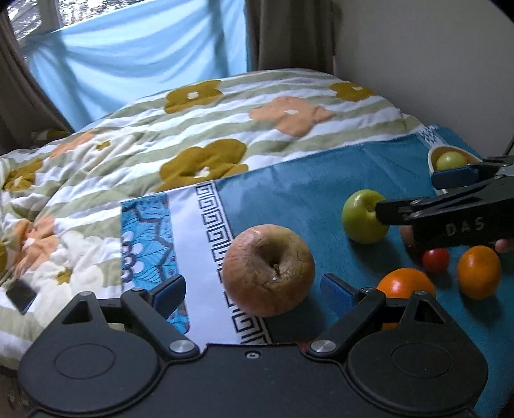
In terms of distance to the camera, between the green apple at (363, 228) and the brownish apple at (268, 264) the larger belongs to the green apple.
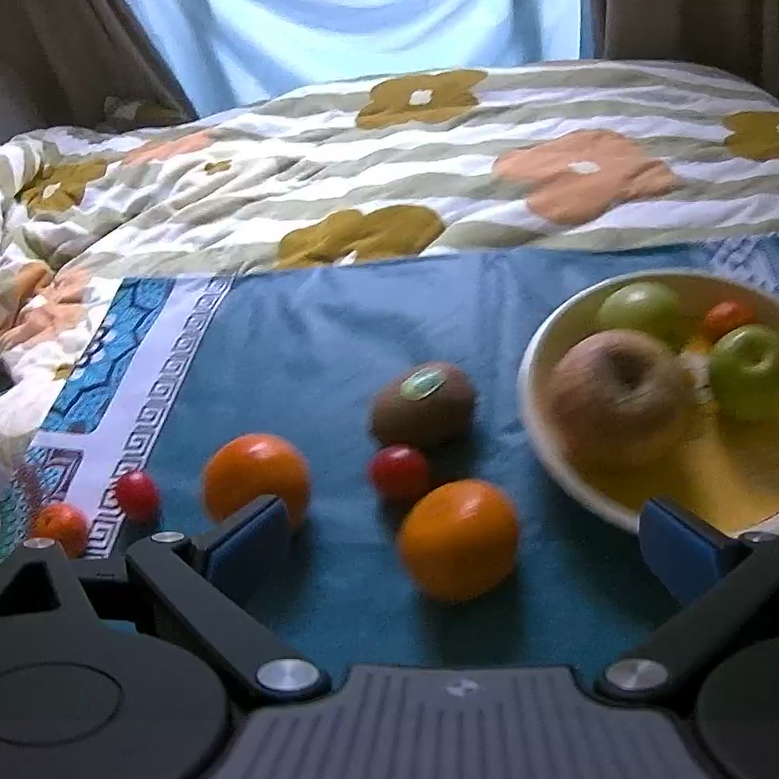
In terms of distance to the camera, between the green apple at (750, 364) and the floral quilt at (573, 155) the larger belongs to the floral quilt.
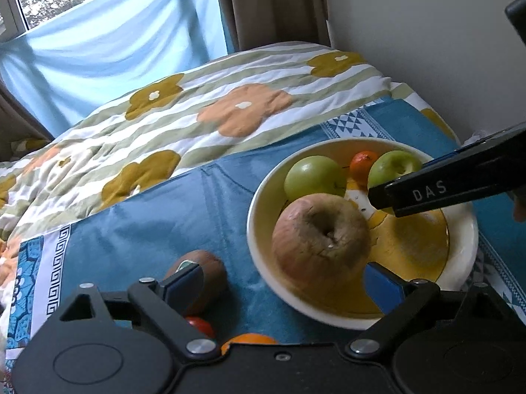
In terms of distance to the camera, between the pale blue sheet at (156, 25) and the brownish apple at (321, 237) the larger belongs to the pale blue sheet.
